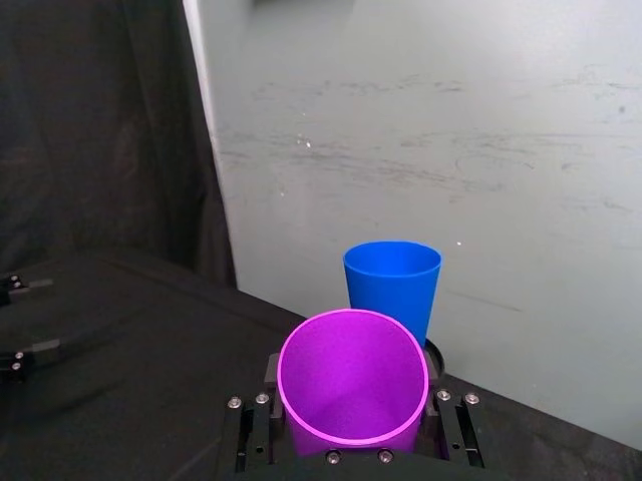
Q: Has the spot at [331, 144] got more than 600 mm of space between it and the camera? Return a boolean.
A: True
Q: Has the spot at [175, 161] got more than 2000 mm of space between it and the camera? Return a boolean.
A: False
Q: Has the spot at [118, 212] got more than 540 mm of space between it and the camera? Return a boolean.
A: True
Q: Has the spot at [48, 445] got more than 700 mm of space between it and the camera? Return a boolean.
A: False
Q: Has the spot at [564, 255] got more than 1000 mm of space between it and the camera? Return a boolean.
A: False
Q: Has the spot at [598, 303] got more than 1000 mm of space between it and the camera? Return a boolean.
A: False
